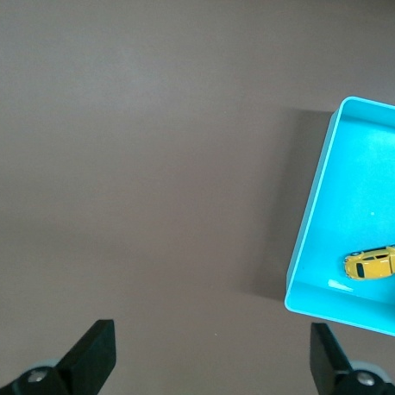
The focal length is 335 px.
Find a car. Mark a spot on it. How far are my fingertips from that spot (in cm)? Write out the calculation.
Where the fingertips would meet: at (215, 329), depth ≈ 16.4 cm
Car: at (375, 263), depth ≈ 54.3 cm
Ahead = object depth − fingertip depth = 54.3 − 16.4 = 37.9 cm
Right of the fingertips ≈ 23.6 cm
Down from the fingertips ≈ 3.0 cm
Total distance = √(ahead² + right² + down²) = √(37.9² + 23.6² + 3.0²) = 44.7 cm
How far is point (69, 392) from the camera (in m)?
0.110
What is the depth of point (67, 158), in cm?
58.7
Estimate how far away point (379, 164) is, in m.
0.553
